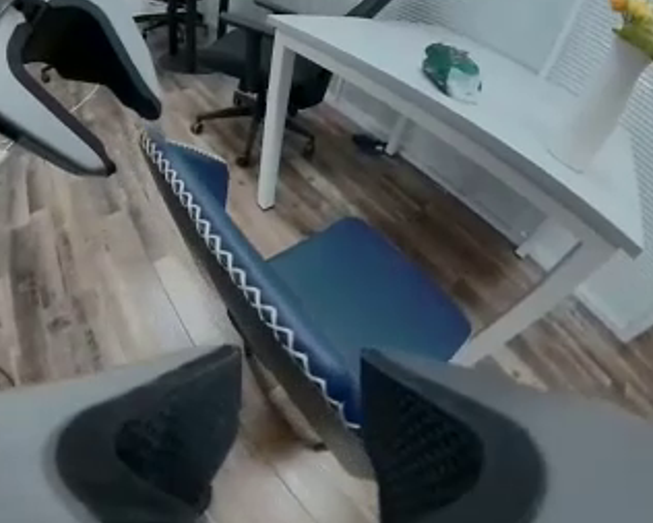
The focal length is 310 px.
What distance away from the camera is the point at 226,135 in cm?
153.4

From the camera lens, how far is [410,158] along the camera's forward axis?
1.768 meters

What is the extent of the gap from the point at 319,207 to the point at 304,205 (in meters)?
0.067

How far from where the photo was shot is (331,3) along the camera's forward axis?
5.167 ft

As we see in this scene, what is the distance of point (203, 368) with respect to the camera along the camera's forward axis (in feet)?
0.269

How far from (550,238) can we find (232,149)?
1.658 metres

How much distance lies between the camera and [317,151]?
5.327ft

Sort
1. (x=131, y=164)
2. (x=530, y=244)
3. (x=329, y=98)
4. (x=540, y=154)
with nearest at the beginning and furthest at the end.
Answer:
(x=540, y=154) < (x=131, y=164) < (x=530, y=244) < (x=329, y=98)

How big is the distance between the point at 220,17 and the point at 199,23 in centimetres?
233.9

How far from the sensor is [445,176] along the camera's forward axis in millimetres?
1659

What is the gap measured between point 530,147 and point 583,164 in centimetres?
11.1

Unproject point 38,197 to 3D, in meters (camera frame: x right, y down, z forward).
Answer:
(-1.226, -0.218, 0.995)

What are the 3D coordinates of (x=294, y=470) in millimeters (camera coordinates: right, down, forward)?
(-77, 562, 781)

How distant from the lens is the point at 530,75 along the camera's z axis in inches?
38.78

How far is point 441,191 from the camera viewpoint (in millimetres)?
1656

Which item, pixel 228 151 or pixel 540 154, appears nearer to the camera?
pixel 540 154

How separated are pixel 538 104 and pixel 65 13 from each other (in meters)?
1.007

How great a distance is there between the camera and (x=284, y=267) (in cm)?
64.8

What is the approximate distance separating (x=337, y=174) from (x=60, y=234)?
4.205 ft

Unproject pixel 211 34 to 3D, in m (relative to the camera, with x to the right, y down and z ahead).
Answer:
(-1.124, -2.204, 2.399)

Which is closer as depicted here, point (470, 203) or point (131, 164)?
point (131, 164)

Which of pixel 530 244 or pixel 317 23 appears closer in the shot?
pixel 317 23

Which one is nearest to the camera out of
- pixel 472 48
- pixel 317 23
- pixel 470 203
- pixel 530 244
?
pixel 317 23
